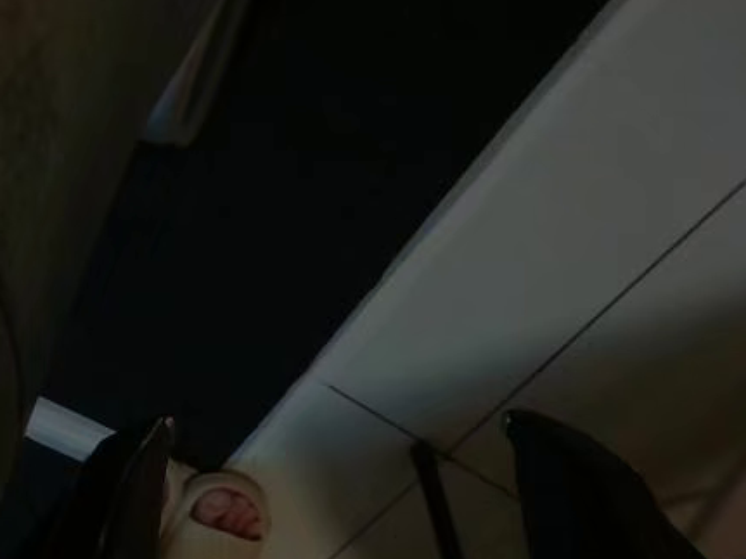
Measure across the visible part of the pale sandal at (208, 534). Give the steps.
Actual span ≈ 9.4 cm
Edges: (173, 517), (255, 558)
Span in pixels = √((255 − 173)² + (558 − 517)²) = 92 px
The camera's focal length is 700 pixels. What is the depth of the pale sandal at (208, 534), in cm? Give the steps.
Depth = focal length × actual span / span in pixels = 700 × 9.4 / 92 = 71.5 cm
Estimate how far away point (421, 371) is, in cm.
62.0
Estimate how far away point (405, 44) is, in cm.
46.3
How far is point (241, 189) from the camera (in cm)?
52.5
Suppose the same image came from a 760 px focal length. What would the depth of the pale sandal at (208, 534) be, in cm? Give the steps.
Depth = focal length × actual span / span in pixels = 760 × 9.4 / 92 = 77.7 cm
